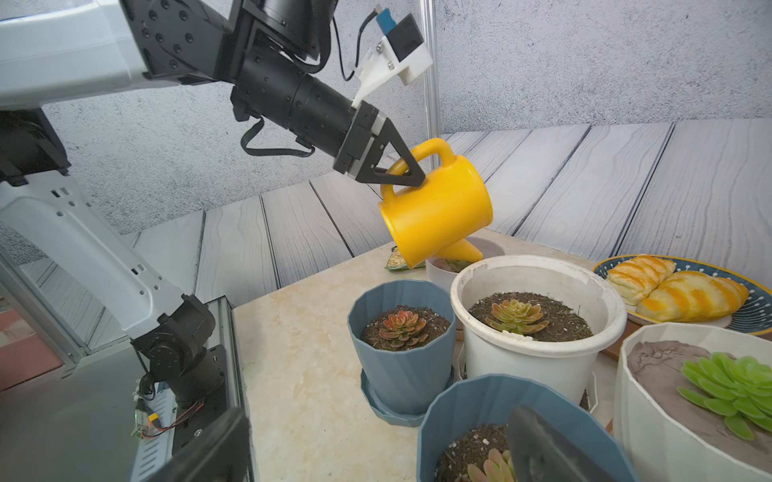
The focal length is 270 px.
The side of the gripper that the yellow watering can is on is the right.
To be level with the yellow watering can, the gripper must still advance twenty-four centimetres.
